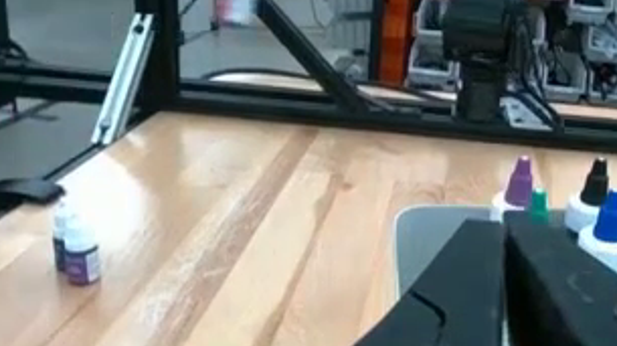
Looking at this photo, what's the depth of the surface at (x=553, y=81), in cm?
218.9cm

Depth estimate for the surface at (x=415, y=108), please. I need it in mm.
743mm

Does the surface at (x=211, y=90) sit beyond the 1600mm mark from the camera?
No

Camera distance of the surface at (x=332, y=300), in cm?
43.3cm

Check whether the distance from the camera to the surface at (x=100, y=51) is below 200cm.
No

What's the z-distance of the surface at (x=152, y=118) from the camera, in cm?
75.0cm

